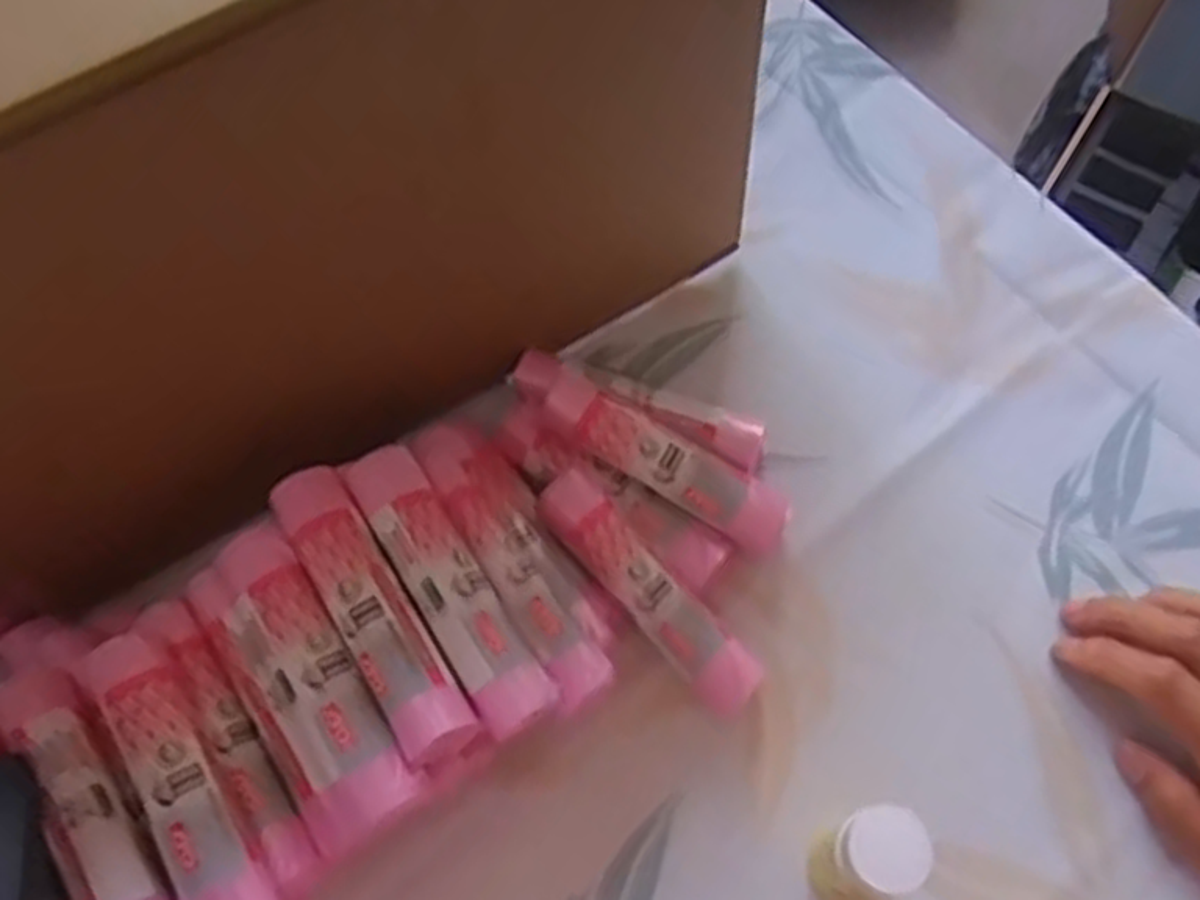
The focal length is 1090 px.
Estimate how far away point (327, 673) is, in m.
0.392
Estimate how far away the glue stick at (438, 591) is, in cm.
41.8
